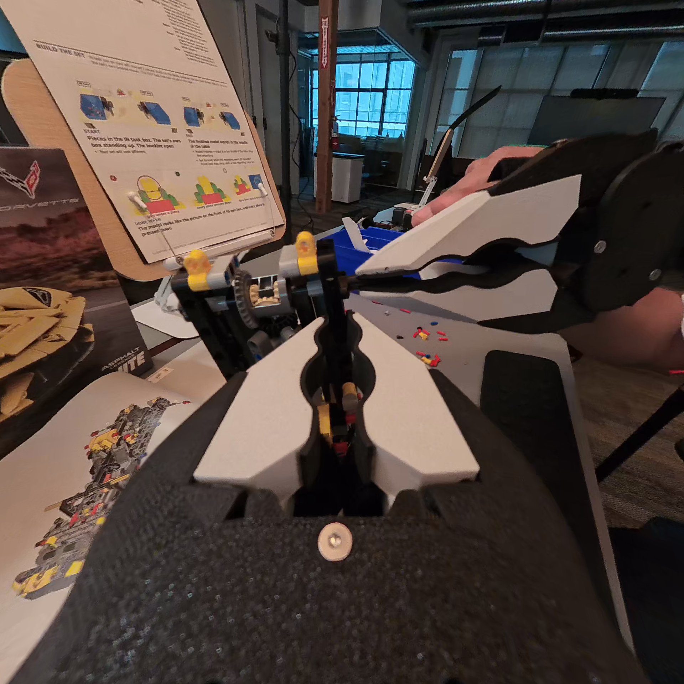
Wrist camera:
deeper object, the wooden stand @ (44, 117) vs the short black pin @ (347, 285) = The wooden stand.
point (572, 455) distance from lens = 30.9 cm.
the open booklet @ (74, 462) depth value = 27.6 cm.
